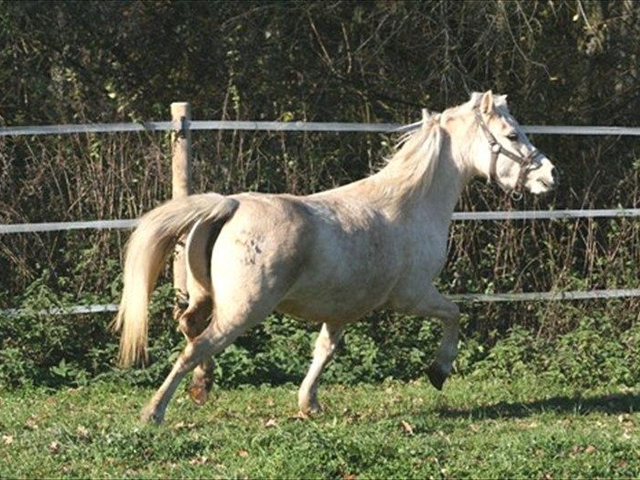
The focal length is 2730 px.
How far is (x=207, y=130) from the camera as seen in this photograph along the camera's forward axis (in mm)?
21062

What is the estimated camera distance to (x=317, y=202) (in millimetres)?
16516

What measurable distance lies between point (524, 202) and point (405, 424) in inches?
274

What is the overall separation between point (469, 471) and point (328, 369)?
6484mm

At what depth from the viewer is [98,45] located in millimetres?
24217

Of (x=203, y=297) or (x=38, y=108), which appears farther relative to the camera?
(x=38, y=108)

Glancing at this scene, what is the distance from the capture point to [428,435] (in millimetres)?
15454

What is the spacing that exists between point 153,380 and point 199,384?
2.77 m

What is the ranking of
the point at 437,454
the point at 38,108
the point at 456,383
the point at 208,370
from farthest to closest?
1. the point at 38,108
2. the point at 456,383
3. the point at 208,370
4. the point at 437,454

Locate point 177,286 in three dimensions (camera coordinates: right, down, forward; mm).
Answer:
(-1021, 330, 19561)

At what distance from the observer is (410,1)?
78.7 ft

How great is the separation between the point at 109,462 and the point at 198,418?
9.92ft

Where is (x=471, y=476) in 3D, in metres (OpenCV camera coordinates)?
(0.75, 1.17, 13.53)

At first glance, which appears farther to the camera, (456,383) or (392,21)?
(392,21)

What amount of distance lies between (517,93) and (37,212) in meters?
5.70

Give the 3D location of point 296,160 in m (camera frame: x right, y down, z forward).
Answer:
(-0.18, -0.63, 21.47)

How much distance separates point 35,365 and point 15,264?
1.04 metres

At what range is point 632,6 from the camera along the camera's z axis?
2522 cm

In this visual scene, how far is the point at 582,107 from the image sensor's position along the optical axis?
2499 cm

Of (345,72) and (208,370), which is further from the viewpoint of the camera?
(345,72)

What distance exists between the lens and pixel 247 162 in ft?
69.5

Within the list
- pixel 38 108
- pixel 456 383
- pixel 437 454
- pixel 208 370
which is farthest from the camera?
pixel 38 108

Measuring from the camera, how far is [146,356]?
54.9ft
